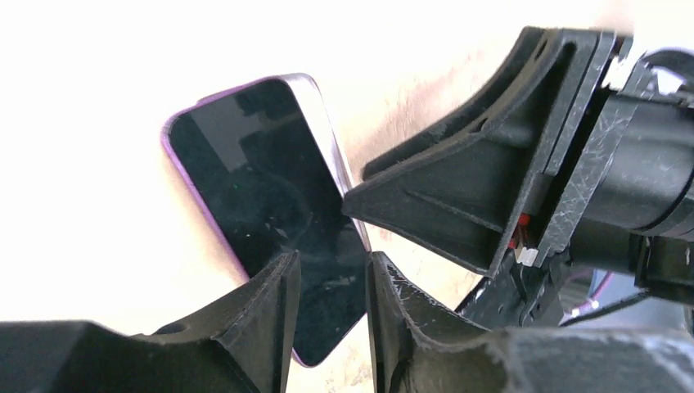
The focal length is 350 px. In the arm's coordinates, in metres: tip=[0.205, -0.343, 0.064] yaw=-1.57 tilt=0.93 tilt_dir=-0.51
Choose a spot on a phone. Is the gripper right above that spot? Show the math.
Phone: at (251, 146)
Where the gripper would land: (290, 243)
Offset right in the image ≈ -0.021 m
Offset up in the image ≈ 0.049 m
Image right, in the arm's axes = (cos(yaw), sin(yaw)) = (cos(-1.57), sin(-1.57)) = (0.001, -1.000)
Image up, in the arm's axes = (-sin(yaw), cos(yaw)) = (1.000, 0.001)
Move = offset right · image right + offset up · image up = -0.021 · (0.001, -1.000) + 0.049 · (1.000, 0.001) = (0.049, 0.021) m
New position = tip + move = (0.205, -0.343) + (0.049, 0.021) = (0.254, -0.322) m
Length of the move = √(0.049² + 0.021²) = 0.053 m
Lined up (within 0.02 m)? 0.053 ≥ 0.02, so no
